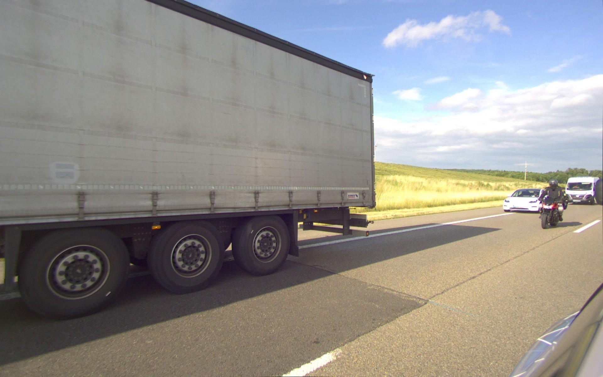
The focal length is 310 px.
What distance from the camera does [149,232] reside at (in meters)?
4.22

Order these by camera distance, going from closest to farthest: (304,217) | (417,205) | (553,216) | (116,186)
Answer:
(116,186), (304,217), (553,216), (417,205)

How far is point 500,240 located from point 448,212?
10.4 meters

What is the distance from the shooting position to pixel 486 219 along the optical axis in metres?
14.0

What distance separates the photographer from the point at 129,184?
3.84 meters

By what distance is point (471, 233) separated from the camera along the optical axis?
9.81 metres

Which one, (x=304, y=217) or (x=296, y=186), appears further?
(x=304, y=217)

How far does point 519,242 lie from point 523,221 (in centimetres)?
641

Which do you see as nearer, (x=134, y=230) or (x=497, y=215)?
(x=134, y=230)

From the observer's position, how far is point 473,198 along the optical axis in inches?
1158

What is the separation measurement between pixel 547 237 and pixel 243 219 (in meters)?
9.08

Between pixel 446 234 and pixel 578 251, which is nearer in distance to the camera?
pixel 578 251

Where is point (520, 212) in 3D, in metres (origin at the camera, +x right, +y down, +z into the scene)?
(12.74, 1.53, 17.78)

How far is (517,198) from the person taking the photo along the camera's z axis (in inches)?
741

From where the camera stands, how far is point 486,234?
961 cm

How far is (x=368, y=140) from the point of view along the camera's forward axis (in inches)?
276

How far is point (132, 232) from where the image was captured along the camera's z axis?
14.0 ft

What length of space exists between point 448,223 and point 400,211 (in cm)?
638

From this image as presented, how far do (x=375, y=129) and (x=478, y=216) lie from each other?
36.9 feet

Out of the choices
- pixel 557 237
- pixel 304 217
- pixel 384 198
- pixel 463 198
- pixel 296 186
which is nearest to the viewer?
pixel 296 186

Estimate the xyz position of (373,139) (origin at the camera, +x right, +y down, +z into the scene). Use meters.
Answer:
(1.75, -1.00, 7.18)

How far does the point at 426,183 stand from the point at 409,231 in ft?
145

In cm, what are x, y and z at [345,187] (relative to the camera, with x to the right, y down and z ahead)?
(100, 5, 645)
